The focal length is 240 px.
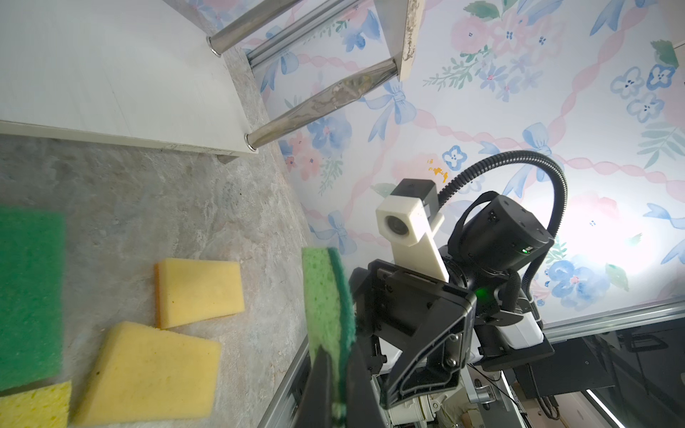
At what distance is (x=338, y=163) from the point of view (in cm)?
76.1

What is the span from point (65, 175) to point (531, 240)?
432 mm

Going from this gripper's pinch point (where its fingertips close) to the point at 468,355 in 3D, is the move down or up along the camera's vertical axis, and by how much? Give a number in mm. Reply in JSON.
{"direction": "down", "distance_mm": 55}

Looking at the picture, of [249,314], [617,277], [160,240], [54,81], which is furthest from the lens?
[617,277]

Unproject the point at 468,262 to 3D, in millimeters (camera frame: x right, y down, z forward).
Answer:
(137, 41, 248)

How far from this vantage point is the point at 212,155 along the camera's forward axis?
425 mm

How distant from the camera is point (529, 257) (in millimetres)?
224

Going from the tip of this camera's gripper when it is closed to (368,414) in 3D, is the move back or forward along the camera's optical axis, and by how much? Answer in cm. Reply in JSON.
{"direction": "back", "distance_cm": 3.3}

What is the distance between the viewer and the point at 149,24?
292 millimetres

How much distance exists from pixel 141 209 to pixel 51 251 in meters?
0.101

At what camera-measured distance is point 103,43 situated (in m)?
0.231

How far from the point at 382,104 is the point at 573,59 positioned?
0.459 metres

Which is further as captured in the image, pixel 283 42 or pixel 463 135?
pixel 283 42

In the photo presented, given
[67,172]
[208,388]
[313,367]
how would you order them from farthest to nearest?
[208,388] → [67,172] → [313,367]

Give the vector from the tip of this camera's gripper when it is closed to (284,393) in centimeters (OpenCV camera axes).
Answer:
(-8.7, 22.1, 30.7)

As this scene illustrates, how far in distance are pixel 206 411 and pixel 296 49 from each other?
33.09 inches

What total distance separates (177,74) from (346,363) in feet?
1.251

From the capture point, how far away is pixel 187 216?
33.7 cm

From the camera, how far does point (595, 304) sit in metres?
0.661

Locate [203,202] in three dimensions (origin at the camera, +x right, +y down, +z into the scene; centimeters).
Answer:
(-20.6, -2.5, 37.2)

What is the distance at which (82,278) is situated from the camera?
213 millimetres

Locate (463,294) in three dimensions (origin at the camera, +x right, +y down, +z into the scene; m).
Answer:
(0.103, 0.057, 0.196)

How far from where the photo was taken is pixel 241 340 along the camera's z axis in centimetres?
35.8

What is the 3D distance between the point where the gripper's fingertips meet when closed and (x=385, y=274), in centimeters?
14.6

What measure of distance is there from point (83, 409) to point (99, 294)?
8.5cm

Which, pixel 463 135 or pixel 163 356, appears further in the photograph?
pixel 463 135

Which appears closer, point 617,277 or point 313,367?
point 313,367
